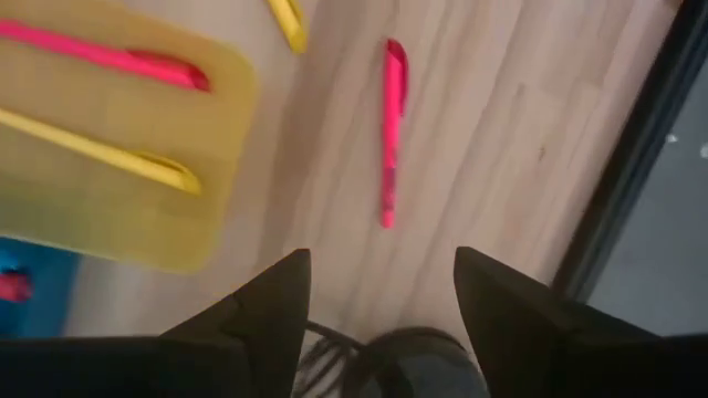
fingertips to the yellow tray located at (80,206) along approach axis:
0.126 m
TCP correction for the pink marker located at (396,60):
0.021 m right, 0.060 m up
L/R offset from the gripper to the yellow marker located at (146,165):
0.146 m left
gripper advance needed to reach the yellow marker located at (146,165):
0.134 m
